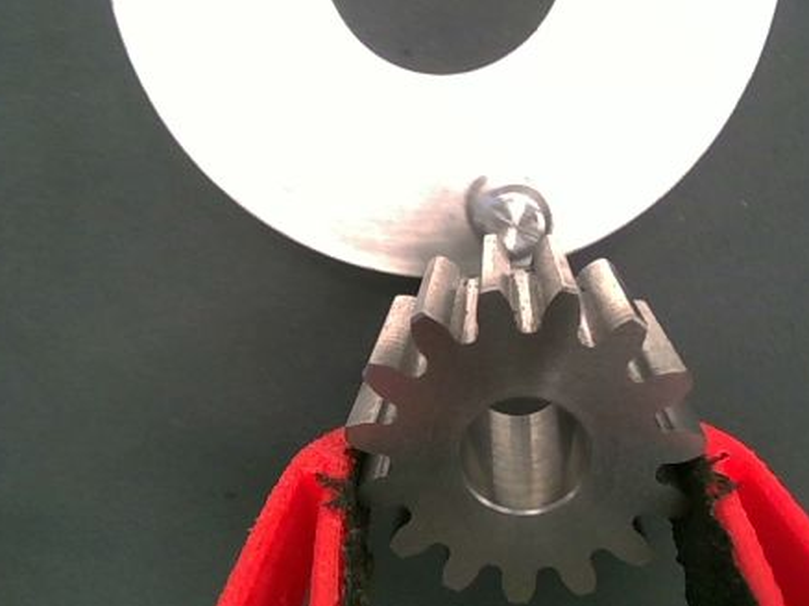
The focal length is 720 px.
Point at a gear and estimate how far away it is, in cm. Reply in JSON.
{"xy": [562, 398], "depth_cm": 8.1}
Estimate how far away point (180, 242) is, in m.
0.165
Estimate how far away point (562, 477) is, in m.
0.089
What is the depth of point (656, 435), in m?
0.081
